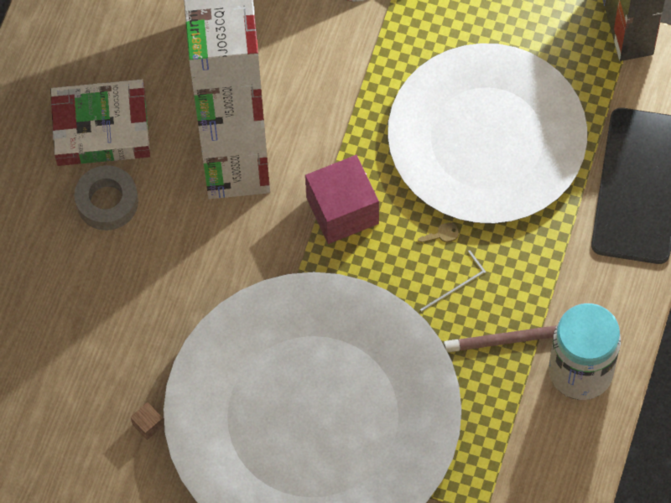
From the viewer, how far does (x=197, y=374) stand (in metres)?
2.46

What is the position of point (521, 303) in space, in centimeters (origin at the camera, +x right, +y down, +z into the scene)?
(17.2, 4.9, 250.2)

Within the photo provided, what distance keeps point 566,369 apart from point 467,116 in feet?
0.98

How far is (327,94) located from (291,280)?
0.21 m

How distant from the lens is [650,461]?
10.529 ft

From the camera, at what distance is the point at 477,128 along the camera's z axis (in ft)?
8.43

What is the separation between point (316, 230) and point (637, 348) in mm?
320

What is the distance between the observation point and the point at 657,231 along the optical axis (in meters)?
2.52

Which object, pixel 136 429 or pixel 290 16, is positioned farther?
pixel 290 16

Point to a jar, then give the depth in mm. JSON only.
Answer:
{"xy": [585, 351], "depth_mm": 2378}

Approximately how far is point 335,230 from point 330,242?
2.3 centimetres

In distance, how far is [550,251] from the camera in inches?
99.33

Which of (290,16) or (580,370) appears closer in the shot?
(580,370)

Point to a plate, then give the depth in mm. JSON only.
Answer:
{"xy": [487, 132], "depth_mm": 2568}

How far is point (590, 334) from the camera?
2385mm

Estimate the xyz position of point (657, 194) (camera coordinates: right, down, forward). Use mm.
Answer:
(304, -54, 2539)

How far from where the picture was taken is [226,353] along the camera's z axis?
8.123ft

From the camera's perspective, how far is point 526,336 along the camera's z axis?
8.133 ft
